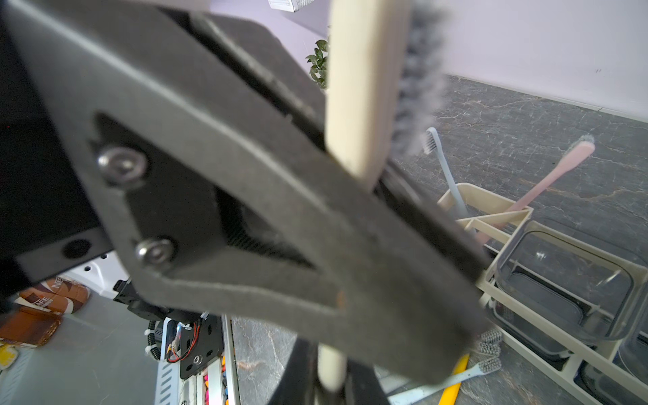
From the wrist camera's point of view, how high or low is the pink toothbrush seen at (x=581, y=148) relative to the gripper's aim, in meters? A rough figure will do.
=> Up by 0.04 m
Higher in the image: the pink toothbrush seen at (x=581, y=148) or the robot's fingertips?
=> The pink toothbrush seen at (x=581, y=148)
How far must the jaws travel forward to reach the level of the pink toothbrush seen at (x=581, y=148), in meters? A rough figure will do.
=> 0.10 m
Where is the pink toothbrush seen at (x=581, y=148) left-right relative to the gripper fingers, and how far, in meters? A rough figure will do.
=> Right by 0.18 m
